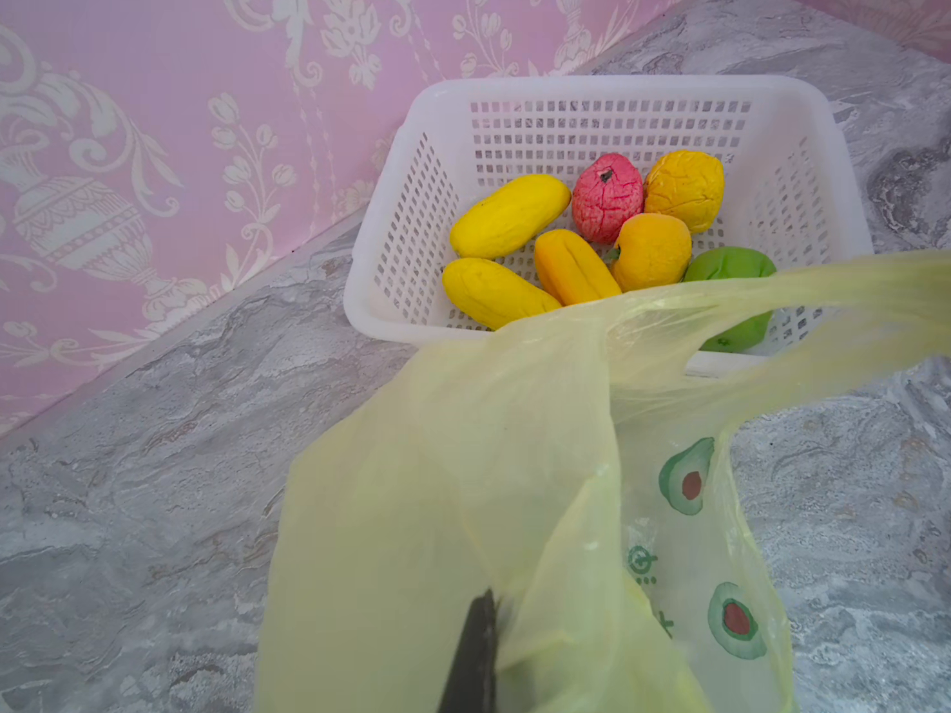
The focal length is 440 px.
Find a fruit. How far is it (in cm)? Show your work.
Position in the image: (520, 209)
Endpoints: (457, 252), (562, 183)
Size in the image = sqrt((562 - 457)^2 + (252 - 183)^2) = 126 px
Physical size ≈ 11.8 cm
Distance = focal length * physical size / size in the image = 440 * 11.8 / 126 = 41.2 cm
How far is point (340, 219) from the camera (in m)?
0.514
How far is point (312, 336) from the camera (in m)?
0.435
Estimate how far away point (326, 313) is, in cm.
44.6
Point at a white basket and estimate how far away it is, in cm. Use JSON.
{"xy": [486, 131], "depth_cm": 41.6}
